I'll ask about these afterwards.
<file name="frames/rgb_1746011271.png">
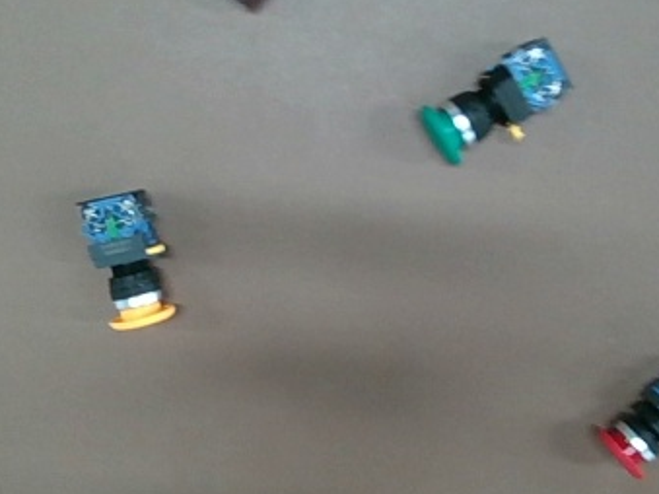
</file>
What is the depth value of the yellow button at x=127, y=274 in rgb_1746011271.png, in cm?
43.6
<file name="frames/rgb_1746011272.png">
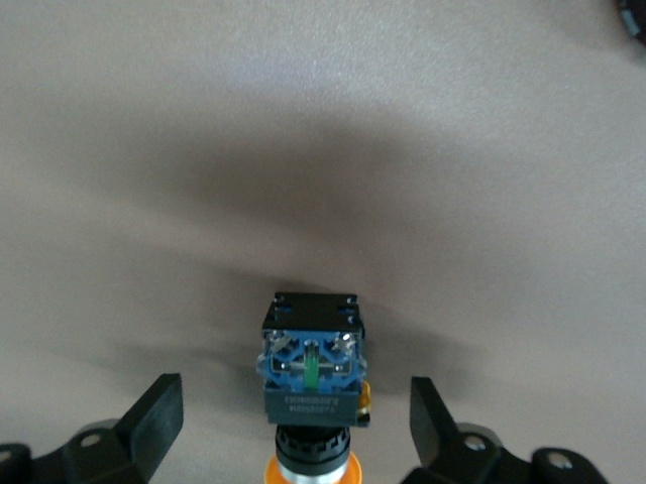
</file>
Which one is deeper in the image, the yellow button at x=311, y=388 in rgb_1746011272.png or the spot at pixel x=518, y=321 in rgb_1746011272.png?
spot at pixel x=518, y=321 in rgb_1746011272.png
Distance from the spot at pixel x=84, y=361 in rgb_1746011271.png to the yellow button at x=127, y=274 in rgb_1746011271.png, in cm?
7.7
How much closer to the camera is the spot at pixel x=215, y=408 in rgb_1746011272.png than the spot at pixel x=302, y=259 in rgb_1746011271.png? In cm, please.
29.0
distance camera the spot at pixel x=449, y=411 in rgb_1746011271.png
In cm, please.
47.6
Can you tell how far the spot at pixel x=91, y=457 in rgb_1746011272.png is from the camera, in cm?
9.9
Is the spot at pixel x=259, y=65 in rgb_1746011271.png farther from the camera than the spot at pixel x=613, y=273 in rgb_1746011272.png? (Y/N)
Y
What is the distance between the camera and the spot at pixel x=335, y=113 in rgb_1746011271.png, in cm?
44.3
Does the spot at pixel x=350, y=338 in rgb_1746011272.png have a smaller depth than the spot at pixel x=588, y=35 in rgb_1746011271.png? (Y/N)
Y
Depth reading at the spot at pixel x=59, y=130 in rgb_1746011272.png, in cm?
13.4
